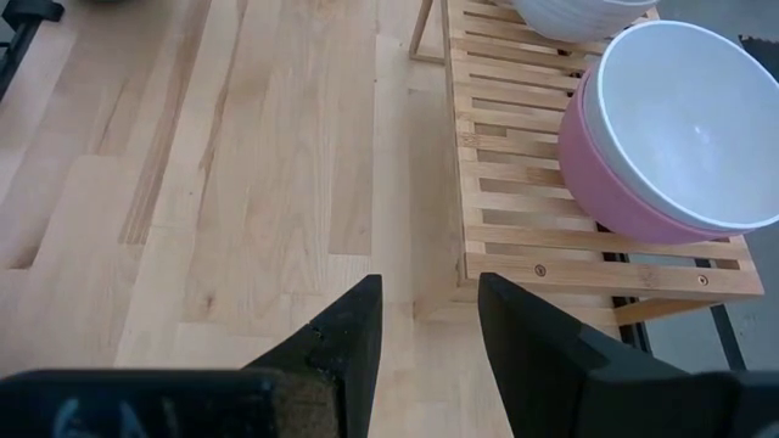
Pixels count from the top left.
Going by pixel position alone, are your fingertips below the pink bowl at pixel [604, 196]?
yes
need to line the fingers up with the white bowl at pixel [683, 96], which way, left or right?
right
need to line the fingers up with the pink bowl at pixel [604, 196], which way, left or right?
right
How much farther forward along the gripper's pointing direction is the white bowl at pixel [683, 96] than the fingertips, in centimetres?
21.1
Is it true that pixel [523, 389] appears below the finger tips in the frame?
yes
